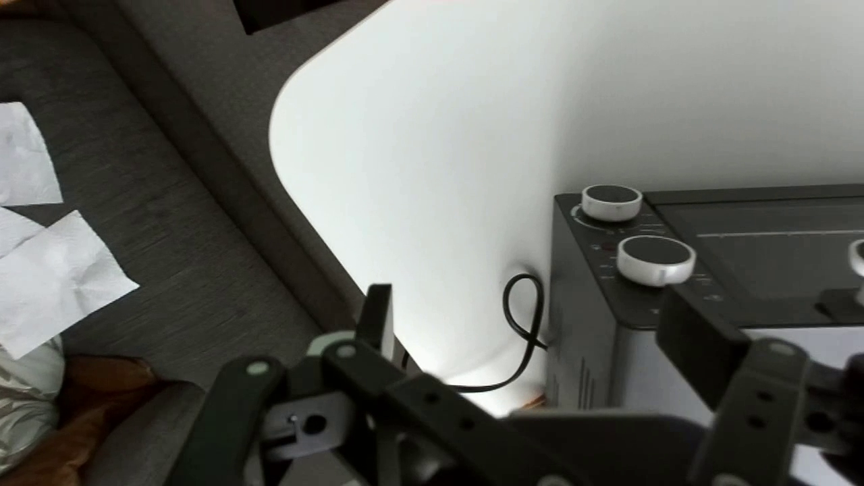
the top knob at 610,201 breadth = 0.04 meters.
